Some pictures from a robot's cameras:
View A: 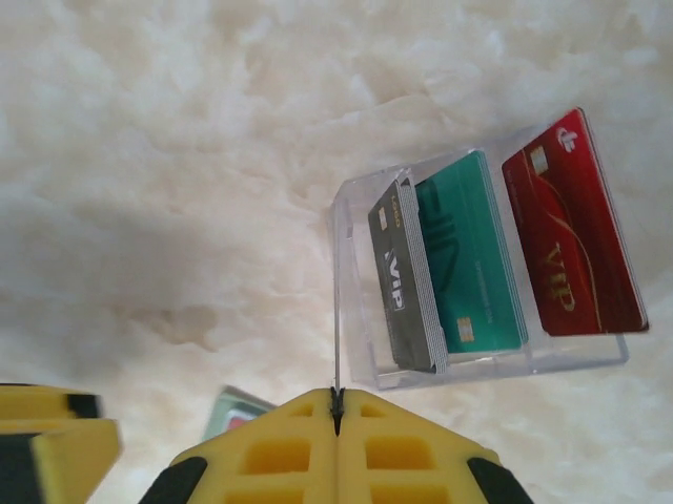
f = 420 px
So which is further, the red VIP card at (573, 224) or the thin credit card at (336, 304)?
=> thin credit card
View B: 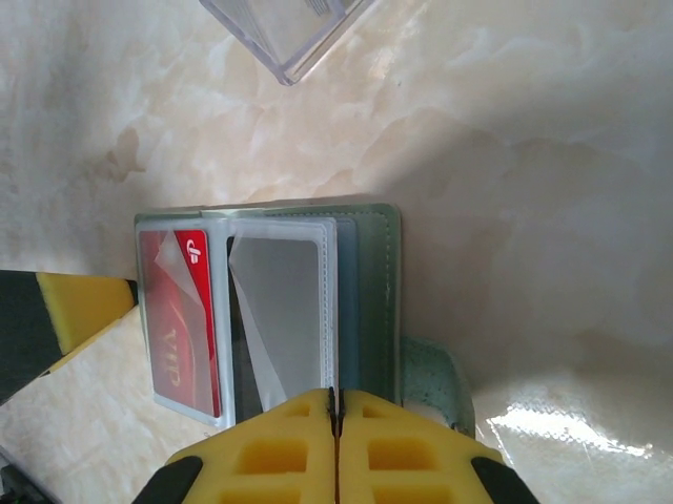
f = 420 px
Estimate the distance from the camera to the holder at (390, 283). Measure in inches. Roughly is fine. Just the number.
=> 5
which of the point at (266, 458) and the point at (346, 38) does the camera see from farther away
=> point at (346, 38)
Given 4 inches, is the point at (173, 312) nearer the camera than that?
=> No.
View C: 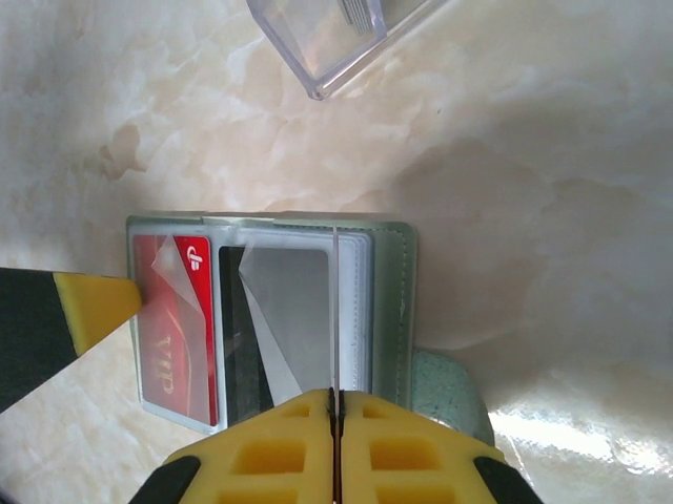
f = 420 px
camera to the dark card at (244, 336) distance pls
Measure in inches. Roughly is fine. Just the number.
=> 7
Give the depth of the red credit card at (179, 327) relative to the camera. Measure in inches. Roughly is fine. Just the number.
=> 8
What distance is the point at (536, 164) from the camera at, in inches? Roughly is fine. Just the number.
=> 4
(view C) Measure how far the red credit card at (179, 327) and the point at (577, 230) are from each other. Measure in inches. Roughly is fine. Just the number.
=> 6
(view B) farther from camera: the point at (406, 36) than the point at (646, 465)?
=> Yes.
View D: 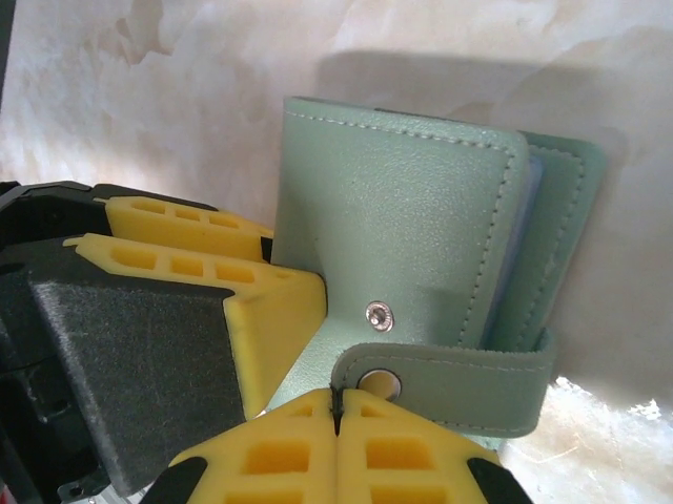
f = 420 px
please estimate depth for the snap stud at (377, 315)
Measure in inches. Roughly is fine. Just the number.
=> 4
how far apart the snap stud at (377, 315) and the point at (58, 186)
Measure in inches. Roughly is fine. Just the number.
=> 4
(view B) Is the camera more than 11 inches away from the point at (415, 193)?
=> No.
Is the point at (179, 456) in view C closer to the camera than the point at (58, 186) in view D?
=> Yes.
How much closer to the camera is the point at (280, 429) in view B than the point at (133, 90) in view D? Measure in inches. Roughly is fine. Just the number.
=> 5
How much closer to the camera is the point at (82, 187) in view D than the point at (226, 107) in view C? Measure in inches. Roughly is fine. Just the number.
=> 2
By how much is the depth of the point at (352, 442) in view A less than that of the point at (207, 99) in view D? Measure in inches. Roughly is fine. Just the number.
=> 4
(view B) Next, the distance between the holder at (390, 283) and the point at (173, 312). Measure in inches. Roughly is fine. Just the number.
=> 5
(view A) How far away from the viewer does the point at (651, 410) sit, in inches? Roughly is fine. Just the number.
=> 8
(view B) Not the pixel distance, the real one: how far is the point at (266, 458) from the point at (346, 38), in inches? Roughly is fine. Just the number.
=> 5
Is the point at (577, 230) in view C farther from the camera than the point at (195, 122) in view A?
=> No.
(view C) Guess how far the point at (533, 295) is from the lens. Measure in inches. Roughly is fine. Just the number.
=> 5
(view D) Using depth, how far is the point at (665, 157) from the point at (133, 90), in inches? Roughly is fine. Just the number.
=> 8
